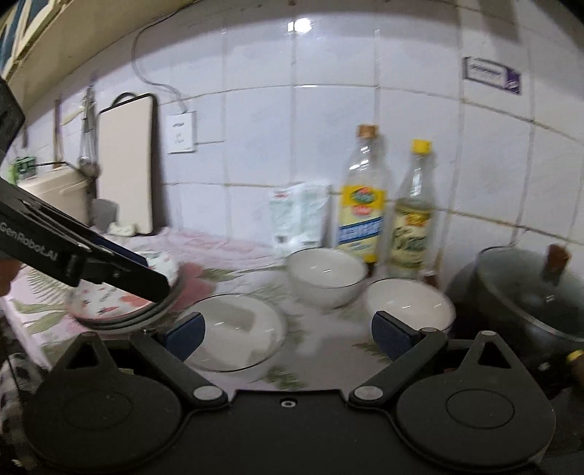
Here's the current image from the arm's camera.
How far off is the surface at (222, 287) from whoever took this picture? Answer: 44.3 centimetres
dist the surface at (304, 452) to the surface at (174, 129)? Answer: 65.9 centimetres
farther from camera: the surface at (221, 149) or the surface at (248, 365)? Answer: the surface at (221, 149)
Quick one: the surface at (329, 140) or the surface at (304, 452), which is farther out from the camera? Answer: the surface at (329, 140)
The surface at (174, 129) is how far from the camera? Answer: 54.9 centimetres
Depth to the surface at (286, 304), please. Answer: 40.6 centimetres
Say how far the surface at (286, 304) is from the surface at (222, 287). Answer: 11.5 centimetres
